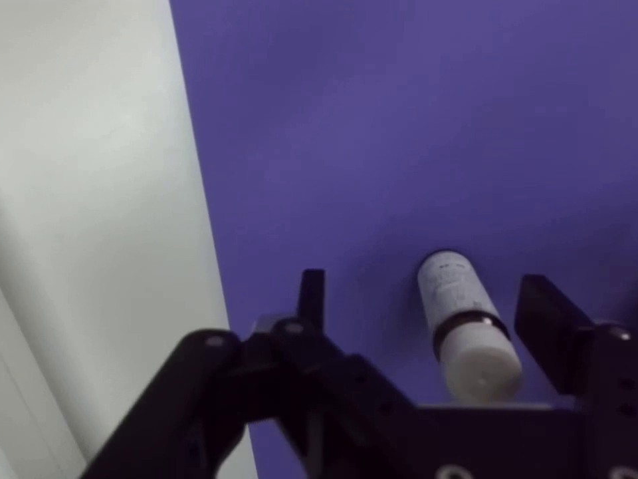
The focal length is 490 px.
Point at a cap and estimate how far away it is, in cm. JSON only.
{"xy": [482, 370], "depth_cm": 13.6}
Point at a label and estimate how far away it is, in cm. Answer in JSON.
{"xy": [454, 290], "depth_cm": 16.7}
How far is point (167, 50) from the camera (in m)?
0.19
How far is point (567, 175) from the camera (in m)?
0.20
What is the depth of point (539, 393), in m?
0.23
